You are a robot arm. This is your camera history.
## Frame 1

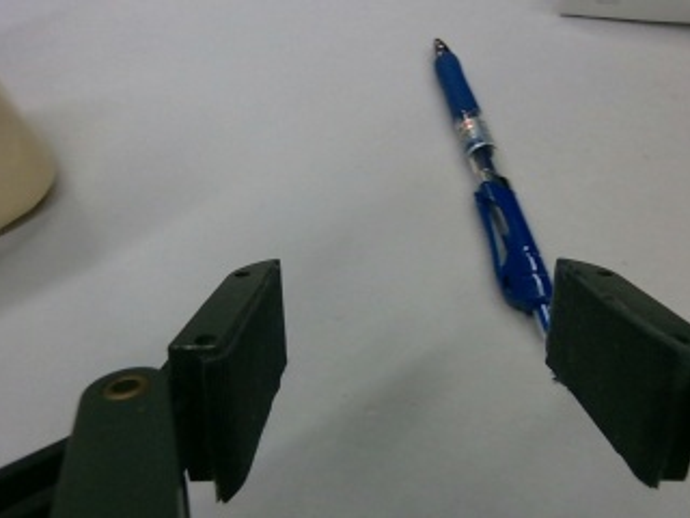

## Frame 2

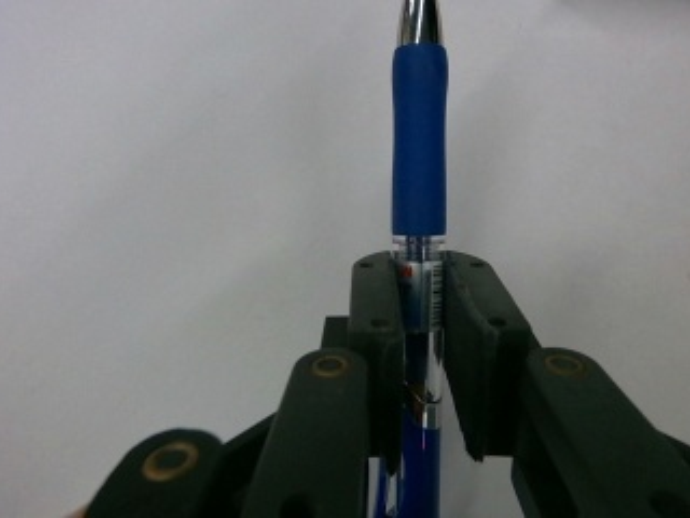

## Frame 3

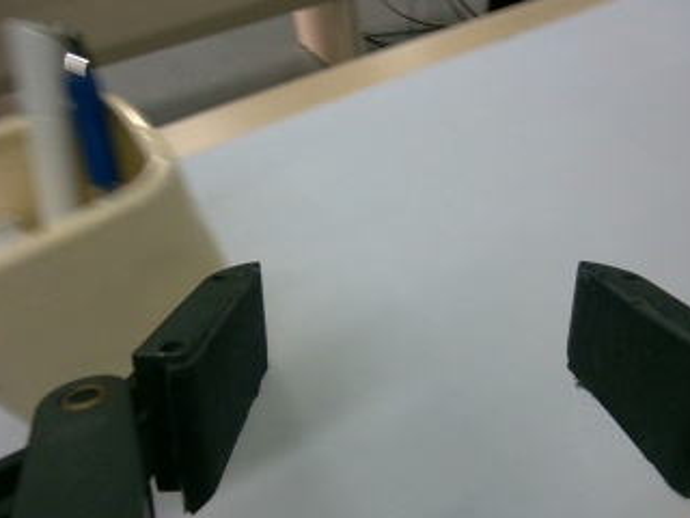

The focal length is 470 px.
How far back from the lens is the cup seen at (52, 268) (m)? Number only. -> 0.129
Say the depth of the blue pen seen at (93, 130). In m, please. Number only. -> 0.170
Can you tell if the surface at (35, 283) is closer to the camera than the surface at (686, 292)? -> Yes
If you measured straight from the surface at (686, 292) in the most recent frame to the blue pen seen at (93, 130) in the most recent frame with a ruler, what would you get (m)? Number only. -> 0.264
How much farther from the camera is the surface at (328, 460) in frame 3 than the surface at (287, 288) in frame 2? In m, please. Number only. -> 0.042
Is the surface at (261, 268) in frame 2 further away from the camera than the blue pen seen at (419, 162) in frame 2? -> Yes
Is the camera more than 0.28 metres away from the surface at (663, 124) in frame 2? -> No
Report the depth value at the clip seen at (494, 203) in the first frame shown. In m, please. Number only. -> 0.165
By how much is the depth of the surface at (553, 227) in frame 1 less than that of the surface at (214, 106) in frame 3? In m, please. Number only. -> 1.639
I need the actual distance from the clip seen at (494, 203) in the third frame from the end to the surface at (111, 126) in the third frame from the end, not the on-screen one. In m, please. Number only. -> 0.175
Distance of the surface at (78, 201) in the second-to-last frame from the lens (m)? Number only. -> 0.158
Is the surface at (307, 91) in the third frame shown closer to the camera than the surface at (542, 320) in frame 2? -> No
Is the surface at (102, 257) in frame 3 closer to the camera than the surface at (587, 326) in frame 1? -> No
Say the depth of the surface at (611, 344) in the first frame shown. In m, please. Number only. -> 0.078
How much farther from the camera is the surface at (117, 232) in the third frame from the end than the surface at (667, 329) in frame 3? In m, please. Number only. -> 0.117
